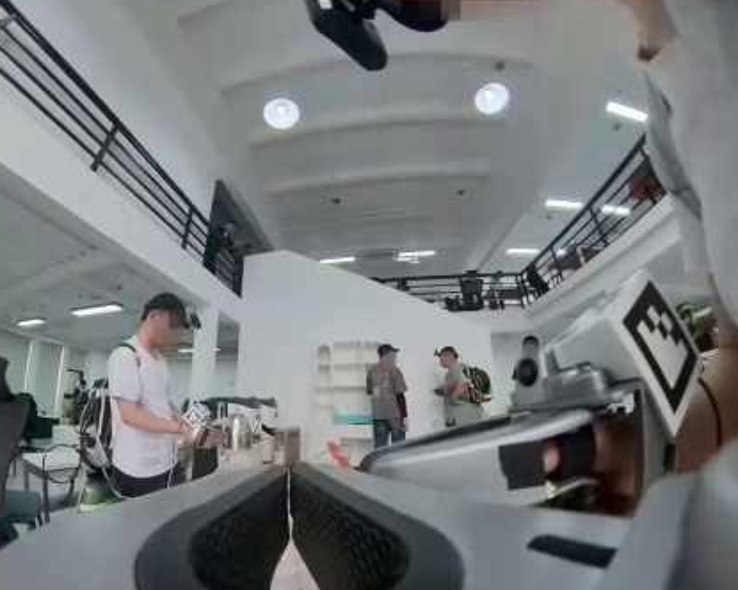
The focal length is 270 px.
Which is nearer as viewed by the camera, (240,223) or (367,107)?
(367,107)

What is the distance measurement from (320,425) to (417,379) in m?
1.529

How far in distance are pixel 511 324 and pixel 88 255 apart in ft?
23.261

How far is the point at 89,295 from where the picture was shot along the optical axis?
2635 millimetres

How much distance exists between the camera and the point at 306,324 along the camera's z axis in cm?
401.2

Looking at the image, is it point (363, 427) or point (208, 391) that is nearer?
point (208, 391)

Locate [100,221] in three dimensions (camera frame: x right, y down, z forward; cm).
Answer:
(-210.7, -73.0, 148.9)

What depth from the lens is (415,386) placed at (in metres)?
3.791

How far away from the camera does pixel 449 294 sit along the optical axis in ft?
21.627

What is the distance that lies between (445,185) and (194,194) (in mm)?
5351

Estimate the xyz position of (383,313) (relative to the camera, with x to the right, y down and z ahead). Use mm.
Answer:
(220, 278, 4160)

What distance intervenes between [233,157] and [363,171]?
273.8 centimetres

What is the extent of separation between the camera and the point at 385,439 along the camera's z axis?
3.181 m

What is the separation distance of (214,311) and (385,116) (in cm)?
465.1

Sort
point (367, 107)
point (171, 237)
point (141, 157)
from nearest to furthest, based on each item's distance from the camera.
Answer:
point (141, 157) < point (171, 237) < point (367, 107)

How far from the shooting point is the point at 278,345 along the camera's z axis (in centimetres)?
384.4

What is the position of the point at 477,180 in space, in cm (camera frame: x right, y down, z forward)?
(260.2, -268.5, 635.0)

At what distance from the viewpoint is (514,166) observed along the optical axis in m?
5.949

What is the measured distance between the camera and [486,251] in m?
7.909

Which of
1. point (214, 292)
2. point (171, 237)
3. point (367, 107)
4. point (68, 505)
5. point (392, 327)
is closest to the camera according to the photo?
point (68, 505)

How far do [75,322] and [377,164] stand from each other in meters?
7.118

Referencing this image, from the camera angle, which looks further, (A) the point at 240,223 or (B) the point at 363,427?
(A) the point at 240,223

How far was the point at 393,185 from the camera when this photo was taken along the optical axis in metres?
6.309
